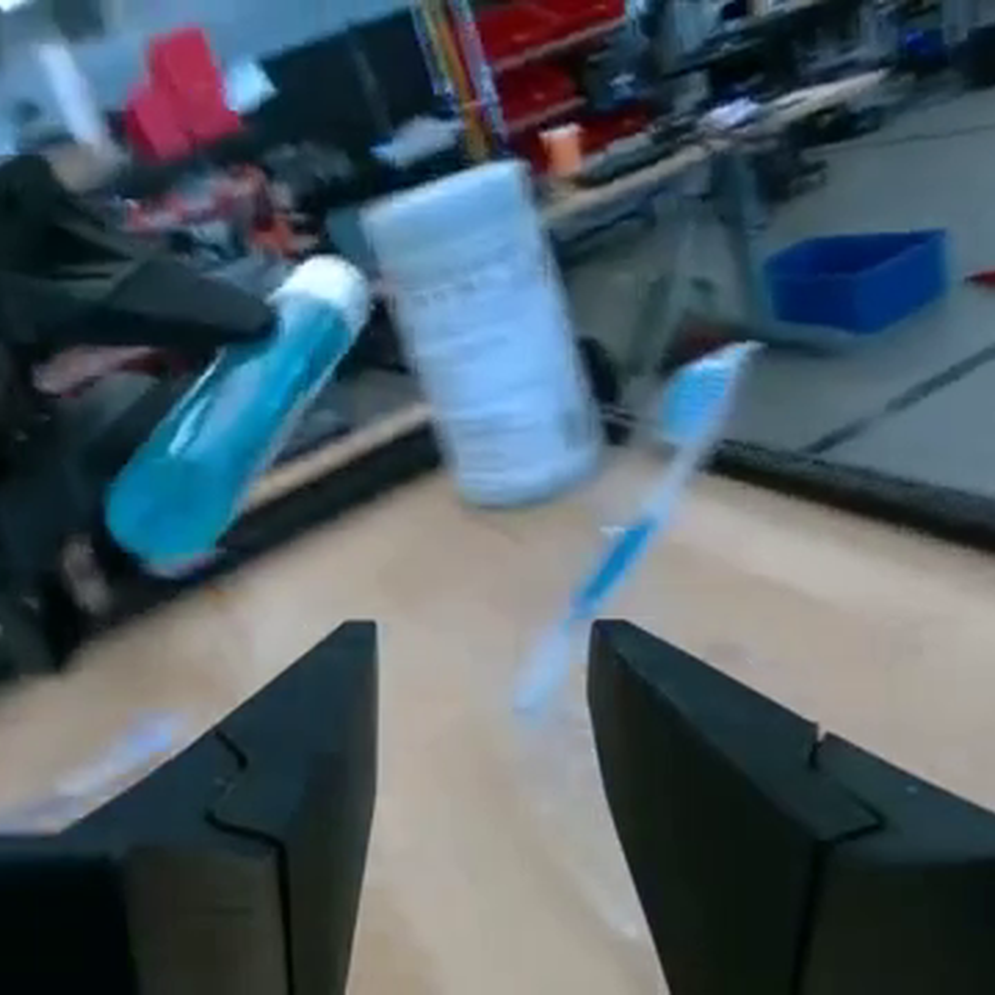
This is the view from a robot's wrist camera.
<question>To separate the toothbrush at 648,518 from the tube at 230,415 by inserting the gripper between them, on which side of the toothbrush at 648,518 does it enter in the image, left or right?</question>
<answer>Left.</answer>
<question>Reading this photo right to left, which comes first, the tube at 230,415 or the toothbrush at 648,518?</question>
<answer>The toothbrush.</answer>
<question>Would it be a mistake to say the toothbrush at 648,518 is farther from the camera than the tube at 230,415?</question>
<answer>No.</answer>
